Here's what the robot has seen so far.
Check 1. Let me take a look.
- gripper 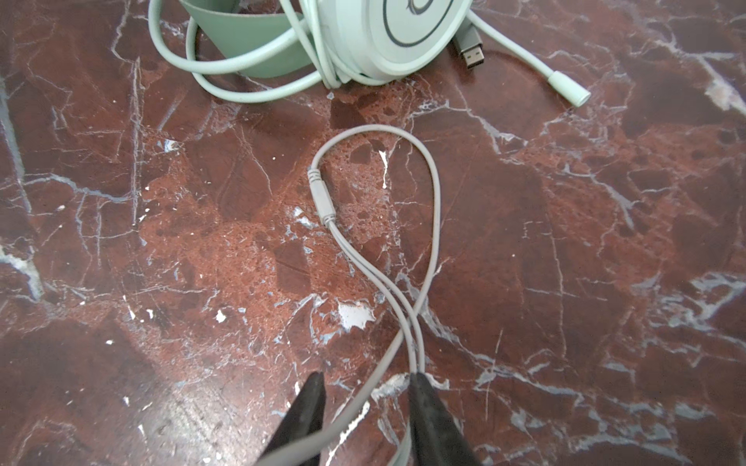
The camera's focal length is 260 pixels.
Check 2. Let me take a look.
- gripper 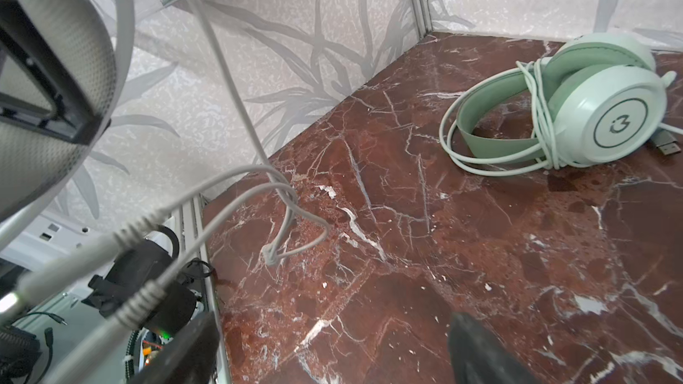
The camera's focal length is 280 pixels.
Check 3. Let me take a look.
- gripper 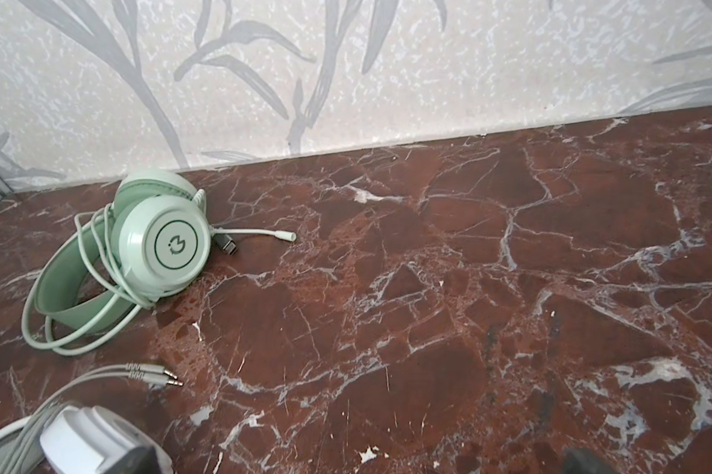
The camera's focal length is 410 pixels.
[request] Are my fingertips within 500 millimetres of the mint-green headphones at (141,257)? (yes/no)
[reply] Yes.
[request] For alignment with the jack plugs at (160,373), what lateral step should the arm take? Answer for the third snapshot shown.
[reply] Best guess: 188 millimetres left.
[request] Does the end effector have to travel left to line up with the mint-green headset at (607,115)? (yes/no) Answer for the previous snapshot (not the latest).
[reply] No.
